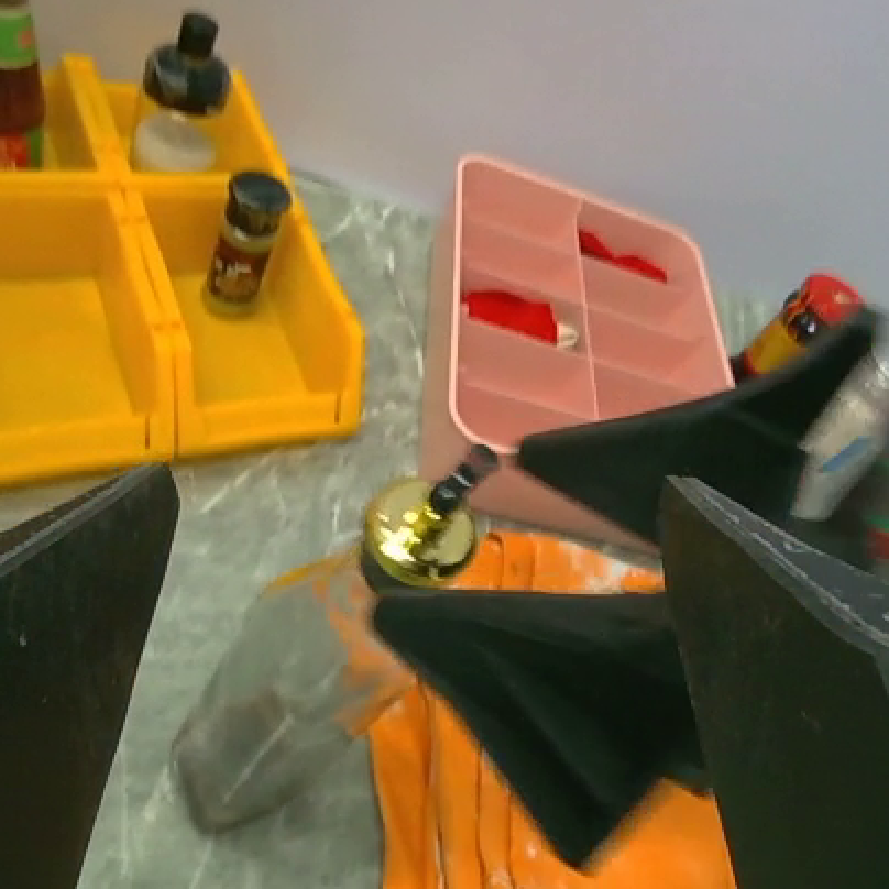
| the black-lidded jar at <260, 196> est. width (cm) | 4 |
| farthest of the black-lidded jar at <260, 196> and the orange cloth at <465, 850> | black-lidded jar |
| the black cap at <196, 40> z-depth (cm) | 58 |
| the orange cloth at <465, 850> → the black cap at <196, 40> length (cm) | 52 |
